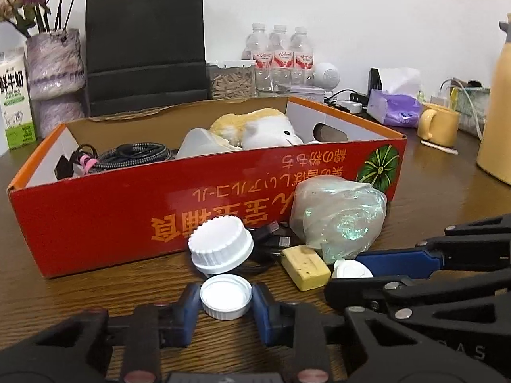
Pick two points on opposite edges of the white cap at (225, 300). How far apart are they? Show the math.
Physical size ≈ 2.7 cm
Edge pixels: (225, 274), (225, 320)
Size in the image = 320 - 274 = 46 px
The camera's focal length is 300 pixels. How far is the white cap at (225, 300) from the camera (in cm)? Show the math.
Distance = focal length × physical size / size in the image = 300 × 2.7 / 46 = 17.6 cm
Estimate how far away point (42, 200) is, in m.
0.156
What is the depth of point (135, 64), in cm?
55.0
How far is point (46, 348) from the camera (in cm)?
6.3
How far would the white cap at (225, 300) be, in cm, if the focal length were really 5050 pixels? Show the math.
Distance = focal length × physical size / size in the image = 5050 × 2.7 / 46 = 296.4 cm
